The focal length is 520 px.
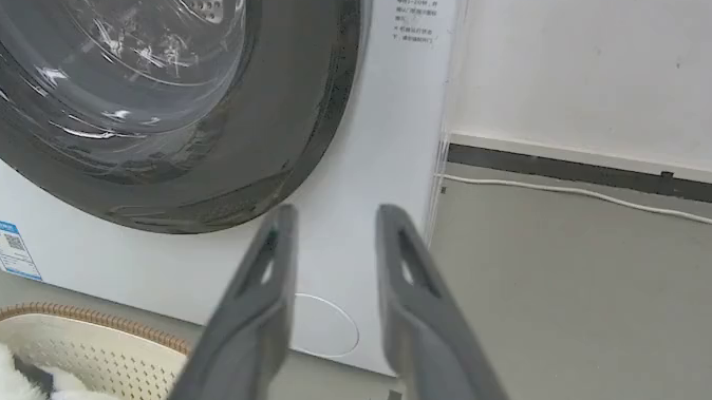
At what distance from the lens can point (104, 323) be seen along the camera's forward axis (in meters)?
0.529

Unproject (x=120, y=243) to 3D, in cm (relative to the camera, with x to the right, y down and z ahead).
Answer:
(-28.6, 5.2, 61.5)

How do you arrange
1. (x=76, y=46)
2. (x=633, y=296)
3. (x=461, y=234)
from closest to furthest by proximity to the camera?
(x=76, y=46) < (x=633, y=296) < (x=461, y=234)

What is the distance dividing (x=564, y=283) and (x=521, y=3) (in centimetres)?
45.1

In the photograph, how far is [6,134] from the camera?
507mm

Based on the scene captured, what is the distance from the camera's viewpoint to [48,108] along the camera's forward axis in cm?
50.5

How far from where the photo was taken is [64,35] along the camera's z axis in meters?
0.511

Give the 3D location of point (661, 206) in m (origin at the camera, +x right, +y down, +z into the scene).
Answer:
(0.552, 0.011, 0.962)

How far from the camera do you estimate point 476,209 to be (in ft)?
3.122

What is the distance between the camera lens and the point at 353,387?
65.4 cm

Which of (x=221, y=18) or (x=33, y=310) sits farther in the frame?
(x=33, y=310)

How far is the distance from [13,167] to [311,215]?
32.8 cm

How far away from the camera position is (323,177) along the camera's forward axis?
1.554ft

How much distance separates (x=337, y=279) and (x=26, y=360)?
0.364 metres

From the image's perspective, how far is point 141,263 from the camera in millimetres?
628

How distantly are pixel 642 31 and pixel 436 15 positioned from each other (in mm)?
627

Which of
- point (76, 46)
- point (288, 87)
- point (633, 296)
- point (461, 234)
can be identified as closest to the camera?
point (288, 87)

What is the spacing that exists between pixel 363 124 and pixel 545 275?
521mm

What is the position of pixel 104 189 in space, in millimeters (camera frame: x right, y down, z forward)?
(-254, -11, 508)

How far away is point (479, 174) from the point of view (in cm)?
102.4

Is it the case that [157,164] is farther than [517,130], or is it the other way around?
[517,130]

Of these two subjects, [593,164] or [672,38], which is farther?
[593,164]

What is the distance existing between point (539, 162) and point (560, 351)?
409 millimetres
